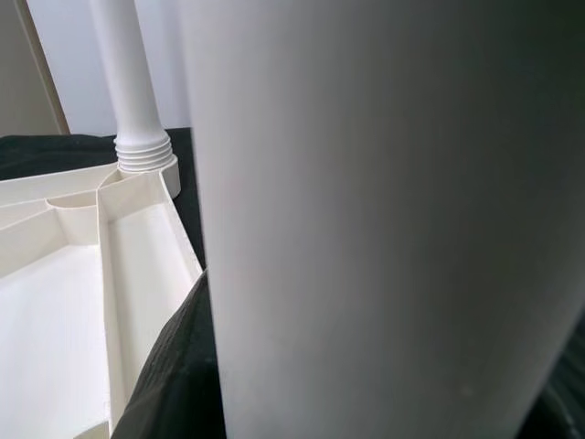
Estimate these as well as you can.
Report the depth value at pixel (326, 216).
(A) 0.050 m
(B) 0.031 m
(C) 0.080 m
A

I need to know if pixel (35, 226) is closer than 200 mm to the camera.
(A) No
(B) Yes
A

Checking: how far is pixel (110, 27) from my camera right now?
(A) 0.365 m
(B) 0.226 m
A

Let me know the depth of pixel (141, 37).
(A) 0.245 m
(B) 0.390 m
B

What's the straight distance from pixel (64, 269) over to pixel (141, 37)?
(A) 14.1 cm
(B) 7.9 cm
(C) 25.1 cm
C

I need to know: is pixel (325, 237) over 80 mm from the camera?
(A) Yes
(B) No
B

